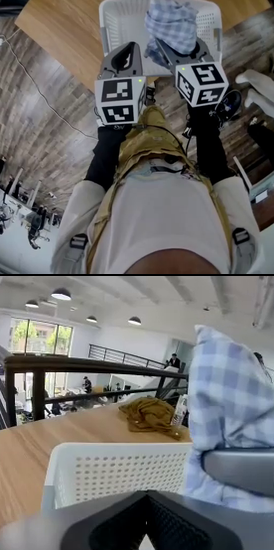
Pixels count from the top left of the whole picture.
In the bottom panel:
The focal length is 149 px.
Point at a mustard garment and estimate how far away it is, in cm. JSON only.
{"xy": [149, 414], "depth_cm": 82.5}
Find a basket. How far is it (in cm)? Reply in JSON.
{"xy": [117, 465], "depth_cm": 27.9}
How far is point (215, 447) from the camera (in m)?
0.137
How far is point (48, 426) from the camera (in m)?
0.593
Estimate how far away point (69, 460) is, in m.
0.237
